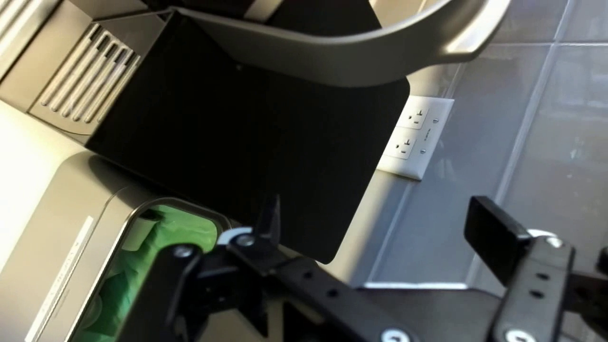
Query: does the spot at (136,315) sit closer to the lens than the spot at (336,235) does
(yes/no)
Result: yes
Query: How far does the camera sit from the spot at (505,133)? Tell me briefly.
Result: The spot at (505,133) lies at roughly 41.8 cm from the camera.
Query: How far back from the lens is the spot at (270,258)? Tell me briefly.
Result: From the viewpoint of this photo, the spot at (270,258) is 10.5 cm away.
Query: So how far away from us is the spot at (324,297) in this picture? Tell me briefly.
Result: From where the picture was taken, the spot at (324,297) is about 8.4 cm away.
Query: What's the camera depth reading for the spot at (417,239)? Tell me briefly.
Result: Looking through the camera, the spot at (417,239) is about 42.3 cm away.
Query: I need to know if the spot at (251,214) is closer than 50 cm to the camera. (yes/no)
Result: yes
